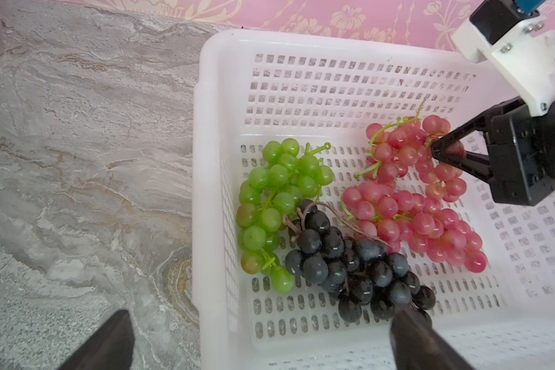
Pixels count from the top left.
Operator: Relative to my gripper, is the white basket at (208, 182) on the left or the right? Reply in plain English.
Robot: The white basket at (208, 182) lies to the gripper's left.
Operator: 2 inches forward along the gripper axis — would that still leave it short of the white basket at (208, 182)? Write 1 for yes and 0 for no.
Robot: 1
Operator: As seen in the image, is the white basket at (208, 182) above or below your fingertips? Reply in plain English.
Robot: The white basket at (208, 182) appears above the fingertips in the image.
